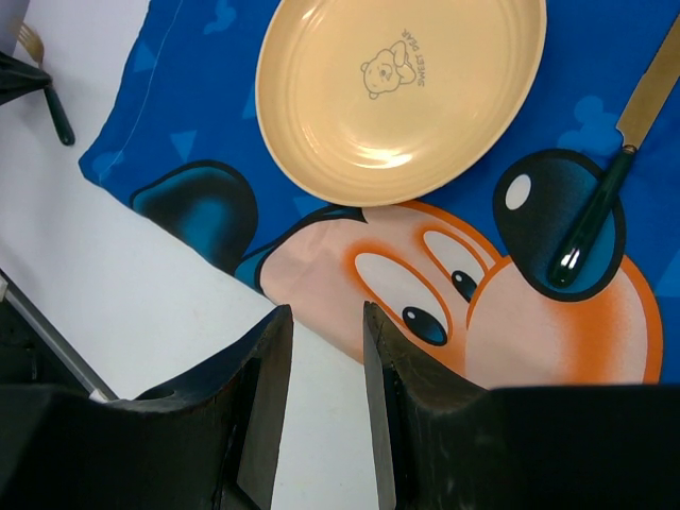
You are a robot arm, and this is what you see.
Q1. Which way, and how far, should the hand shift sideways to be centered on the knife seen at 595,213? No need to be exact.
A1. 15 cm to the right

Q2. From the tips of the fingers, how far forward along the approach axis is the knife seen at 595,213? No need to be exact.
A2. 9 cm

